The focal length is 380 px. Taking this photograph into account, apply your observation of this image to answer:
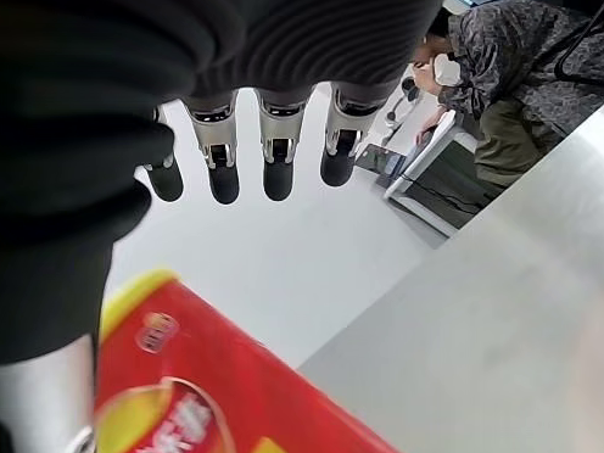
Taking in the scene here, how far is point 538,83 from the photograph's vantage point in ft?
4.431

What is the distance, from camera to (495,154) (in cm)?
141.4

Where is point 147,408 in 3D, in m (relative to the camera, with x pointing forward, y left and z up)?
(0.111, 0.048, -0.056)

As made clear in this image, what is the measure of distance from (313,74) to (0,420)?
0.282 feet

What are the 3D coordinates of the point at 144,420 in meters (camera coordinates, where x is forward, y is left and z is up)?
(0.111, 0.049, -0.060)

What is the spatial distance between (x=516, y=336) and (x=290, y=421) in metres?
0.234

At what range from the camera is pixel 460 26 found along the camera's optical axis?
1.373m

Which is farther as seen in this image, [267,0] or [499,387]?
[499,387]

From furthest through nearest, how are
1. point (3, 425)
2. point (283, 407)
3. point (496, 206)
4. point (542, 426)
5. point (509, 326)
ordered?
point (496, 206)
point (509, 326)
point (542, 426)
point (283, 407)
point (3, 425)

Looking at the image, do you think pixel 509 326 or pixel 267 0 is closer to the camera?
pixel 267 0

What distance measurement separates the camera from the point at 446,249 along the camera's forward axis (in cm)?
55.1

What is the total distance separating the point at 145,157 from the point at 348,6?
4.3cm

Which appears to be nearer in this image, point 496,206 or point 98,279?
point 98,279

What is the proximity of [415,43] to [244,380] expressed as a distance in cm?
10.2

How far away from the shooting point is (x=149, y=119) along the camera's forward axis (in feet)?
0.192

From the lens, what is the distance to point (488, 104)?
139.5 centimetres

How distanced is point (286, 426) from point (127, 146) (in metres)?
0.101

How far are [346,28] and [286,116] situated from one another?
65mm

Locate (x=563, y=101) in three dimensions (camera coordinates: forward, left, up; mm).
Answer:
(1311, -784, 375)

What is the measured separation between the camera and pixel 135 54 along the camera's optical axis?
4.9cm

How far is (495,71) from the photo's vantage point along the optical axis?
52.82 inches

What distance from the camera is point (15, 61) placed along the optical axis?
3.9 cm

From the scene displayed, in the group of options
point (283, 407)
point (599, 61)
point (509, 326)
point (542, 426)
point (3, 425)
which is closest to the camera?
point (3, 425)
